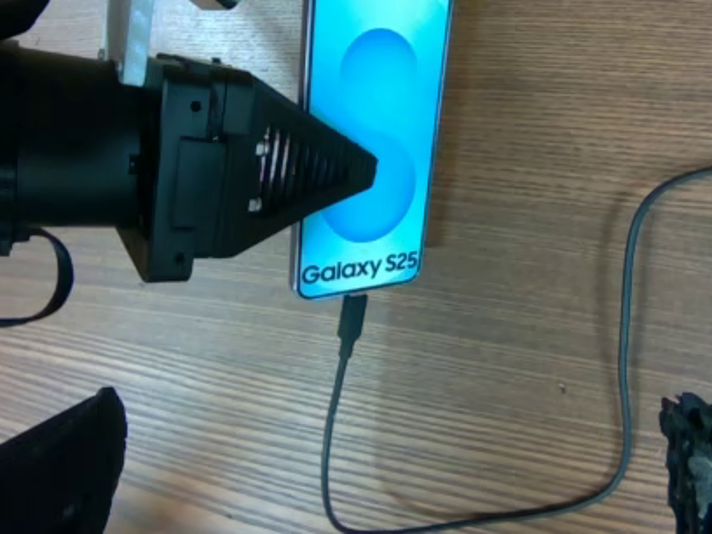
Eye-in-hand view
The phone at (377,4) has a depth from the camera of 232 mm.
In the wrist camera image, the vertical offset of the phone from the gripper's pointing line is 55 mm up.
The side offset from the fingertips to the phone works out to 9 mm to the left.
